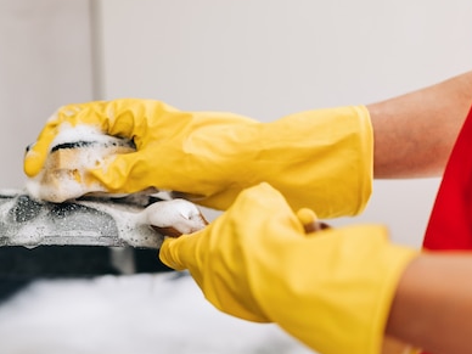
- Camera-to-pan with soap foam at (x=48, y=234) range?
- 41.8 inches
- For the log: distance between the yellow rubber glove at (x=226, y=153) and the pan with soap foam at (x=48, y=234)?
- 6.5 inches
